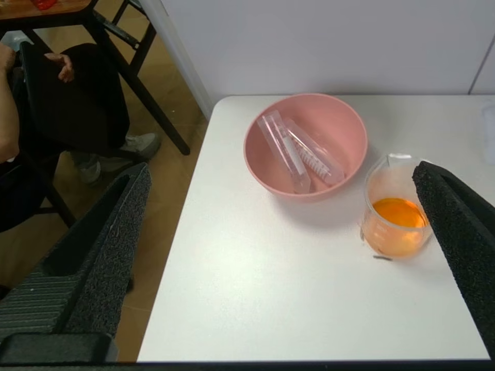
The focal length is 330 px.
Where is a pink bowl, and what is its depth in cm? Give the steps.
Position in the image: (326, 117)
Endpoints: (261, 184), (351, 107)
Apparent span = sqrt((351 - 261)**2 + (184 - 107)**2) = 118 px
Actual span ~ 14.8 cm
Distance from the camera = focal length * actual span / apparent span = 330 * 14.8 / 118 = 41.4 cm
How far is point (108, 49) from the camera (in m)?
1.03
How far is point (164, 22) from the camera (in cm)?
43.8
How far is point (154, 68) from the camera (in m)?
1.84
